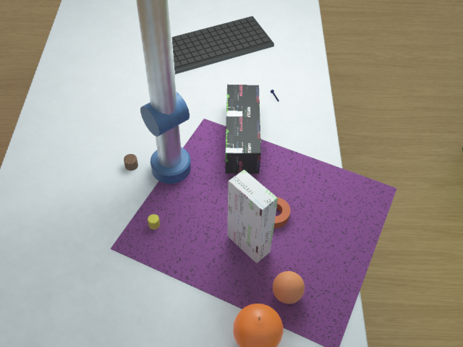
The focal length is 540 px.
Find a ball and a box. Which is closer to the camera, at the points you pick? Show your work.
Ball: at (288, 287), depth ≈ 92.8 cm
Box: at (242, 129), depth ≈ 113.6 cm
Comparison: 92.8 < 113.6
Answer: ball
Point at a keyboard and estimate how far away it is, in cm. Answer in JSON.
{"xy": [218, 43], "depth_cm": 139.6}
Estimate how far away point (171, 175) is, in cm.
110.4
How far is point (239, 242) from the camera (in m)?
1.025
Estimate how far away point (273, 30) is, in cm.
146.1
